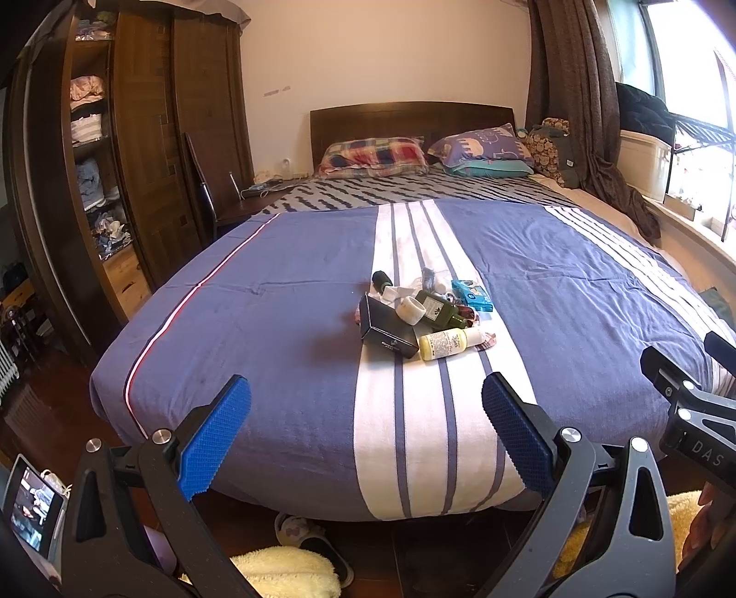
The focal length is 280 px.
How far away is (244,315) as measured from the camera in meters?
0.454

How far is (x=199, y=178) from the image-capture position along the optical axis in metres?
1.333

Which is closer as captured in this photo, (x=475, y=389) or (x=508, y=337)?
(x=475, y=389)

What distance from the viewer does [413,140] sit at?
1540 mm

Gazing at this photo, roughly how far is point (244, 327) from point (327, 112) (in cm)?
184.0

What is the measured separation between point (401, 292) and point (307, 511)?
367 mm

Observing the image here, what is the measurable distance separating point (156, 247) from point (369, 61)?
1.817 metres

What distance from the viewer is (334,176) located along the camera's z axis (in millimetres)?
1541

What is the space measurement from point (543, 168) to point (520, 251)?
1339mm

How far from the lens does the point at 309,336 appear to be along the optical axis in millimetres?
396

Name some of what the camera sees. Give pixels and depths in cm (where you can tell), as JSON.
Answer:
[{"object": "dark green bottle", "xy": [437, 308], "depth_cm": 37.7}, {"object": "black box", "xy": [384, 329], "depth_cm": 32.4}, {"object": "blue packet", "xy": [474, 295], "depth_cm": 39.3}, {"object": "white tape roll", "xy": [410, 311], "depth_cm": 36.3}, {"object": "yellow bottle", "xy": [449, 343], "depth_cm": 32.1}, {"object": "dark wardrobe", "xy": [138, 152]}]

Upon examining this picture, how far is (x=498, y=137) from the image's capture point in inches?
57.08

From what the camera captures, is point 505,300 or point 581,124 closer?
point 505,300

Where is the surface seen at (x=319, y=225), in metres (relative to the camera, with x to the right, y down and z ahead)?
(-0.152, -0.222, 0.840)

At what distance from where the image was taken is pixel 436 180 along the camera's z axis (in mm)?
1340

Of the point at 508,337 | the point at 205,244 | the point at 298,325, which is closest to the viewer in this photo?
the point at 508,337

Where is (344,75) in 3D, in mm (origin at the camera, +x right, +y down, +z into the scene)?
(-171, -1579, 1556)

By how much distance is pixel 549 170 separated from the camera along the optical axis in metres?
1.369
